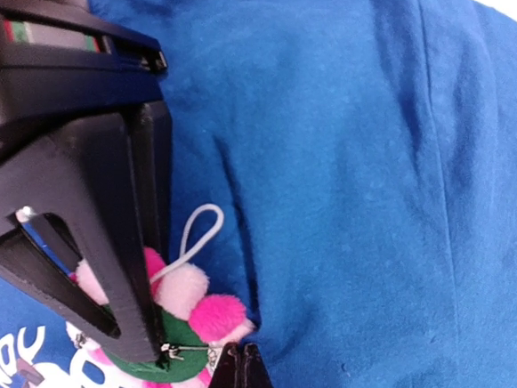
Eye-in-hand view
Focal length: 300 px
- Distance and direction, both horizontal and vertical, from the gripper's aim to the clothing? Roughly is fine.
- Translate 0.04 meters right and 0.07 meters up.
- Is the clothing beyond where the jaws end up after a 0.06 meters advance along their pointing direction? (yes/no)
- no
